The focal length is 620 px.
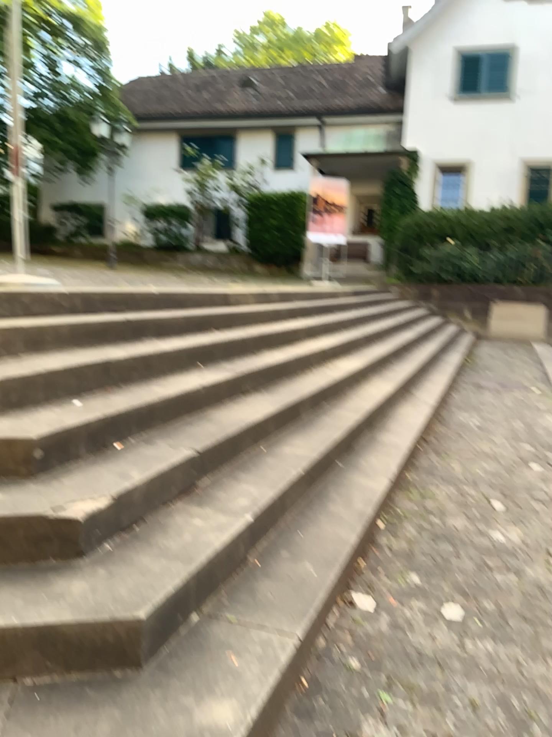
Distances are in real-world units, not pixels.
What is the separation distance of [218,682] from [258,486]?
1235mm

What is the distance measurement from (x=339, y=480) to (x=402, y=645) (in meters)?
1.12

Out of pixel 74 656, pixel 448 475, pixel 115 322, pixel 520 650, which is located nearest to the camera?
pixel 74 656

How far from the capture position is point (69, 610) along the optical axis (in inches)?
67.8

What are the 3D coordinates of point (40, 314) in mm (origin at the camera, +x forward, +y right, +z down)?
(3467, -1320, -262)

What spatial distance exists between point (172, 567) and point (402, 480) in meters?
2.18

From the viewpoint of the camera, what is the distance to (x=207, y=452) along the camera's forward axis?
287cm

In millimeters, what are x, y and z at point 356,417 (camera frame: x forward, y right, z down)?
(4375, 580, 405)

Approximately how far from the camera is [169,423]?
2.94 m

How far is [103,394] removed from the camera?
2.90 meters

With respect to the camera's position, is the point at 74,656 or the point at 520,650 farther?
the point at 520,650

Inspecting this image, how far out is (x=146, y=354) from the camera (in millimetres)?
3602

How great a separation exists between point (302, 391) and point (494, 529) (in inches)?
63.1

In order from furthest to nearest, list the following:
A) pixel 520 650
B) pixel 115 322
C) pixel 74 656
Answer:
pixel 115 322, pixel 520 650, pixel 74 656

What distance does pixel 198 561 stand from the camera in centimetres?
206

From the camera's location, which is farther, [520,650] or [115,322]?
[115,322]

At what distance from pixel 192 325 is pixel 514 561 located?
2.70 meters

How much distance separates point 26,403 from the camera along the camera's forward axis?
257 cm

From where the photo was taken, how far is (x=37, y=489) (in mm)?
2082

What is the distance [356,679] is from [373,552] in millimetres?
794

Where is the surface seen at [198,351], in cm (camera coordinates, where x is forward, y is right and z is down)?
(409, -51, -6)

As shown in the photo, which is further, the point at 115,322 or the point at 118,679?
the point at 115,322

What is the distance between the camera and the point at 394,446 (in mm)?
4191
